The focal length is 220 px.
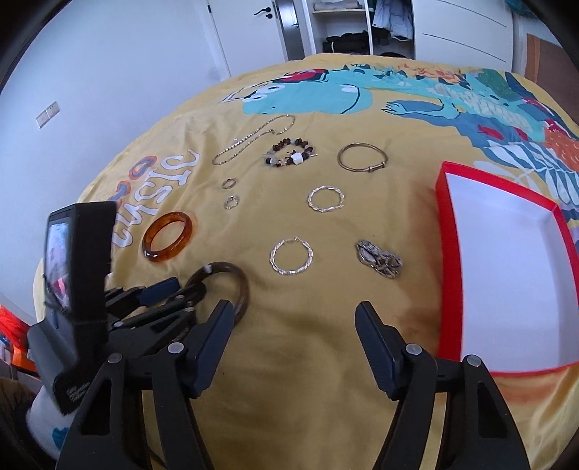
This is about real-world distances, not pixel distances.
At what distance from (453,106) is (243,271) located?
56.2 centimetres

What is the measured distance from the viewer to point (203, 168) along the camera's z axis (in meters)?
0.334

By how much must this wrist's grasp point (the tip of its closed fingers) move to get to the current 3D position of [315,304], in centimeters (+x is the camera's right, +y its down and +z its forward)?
(1.5, 0.9, 4.3)

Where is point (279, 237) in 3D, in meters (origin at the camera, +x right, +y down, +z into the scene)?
(-0.014, -0.009, 0.220)

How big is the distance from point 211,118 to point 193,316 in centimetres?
51.8

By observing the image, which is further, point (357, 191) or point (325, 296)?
point (357, 191)

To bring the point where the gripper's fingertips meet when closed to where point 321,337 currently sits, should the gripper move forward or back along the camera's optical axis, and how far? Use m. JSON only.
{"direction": "forward", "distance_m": 0.027}

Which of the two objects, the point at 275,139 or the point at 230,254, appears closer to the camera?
the point at 230,254

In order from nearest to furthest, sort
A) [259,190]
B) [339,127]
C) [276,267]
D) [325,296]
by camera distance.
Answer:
[325,296] → [276,267] → [259,190] → [339,127]

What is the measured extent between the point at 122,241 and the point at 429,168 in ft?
1.421

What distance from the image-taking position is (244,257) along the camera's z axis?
21.2 centimetres

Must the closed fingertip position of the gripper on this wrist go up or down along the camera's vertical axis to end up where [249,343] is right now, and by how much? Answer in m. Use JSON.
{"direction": "down", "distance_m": 0.039}

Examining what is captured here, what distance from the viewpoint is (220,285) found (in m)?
0.196

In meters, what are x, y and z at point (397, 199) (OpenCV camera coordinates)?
(0.111, -0.051, 0.221)

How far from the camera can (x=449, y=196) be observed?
6.39 inches

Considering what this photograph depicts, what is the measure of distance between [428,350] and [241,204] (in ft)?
0.808

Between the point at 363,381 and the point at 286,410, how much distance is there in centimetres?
5.8

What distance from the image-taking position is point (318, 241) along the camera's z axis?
0.688ft

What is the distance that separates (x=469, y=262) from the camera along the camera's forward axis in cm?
16.2

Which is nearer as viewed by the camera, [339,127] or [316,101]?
[339,127]

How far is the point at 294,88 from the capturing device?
509mm

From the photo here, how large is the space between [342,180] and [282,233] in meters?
0.101

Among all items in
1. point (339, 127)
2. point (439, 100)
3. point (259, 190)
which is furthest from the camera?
point (439, 100)

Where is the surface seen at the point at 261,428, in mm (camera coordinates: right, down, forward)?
(-24, 130, 119)

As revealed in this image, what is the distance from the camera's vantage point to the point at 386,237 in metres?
0.197

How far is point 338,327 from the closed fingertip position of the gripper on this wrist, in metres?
0.049

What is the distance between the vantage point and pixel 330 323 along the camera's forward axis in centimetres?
16.1
